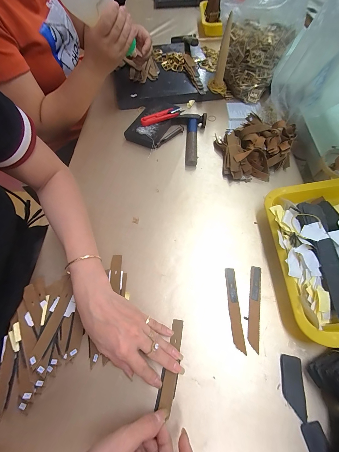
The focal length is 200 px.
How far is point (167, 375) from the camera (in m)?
0.276
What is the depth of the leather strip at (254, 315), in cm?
31.2
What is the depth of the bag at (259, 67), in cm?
52.1
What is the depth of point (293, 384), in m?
0.262
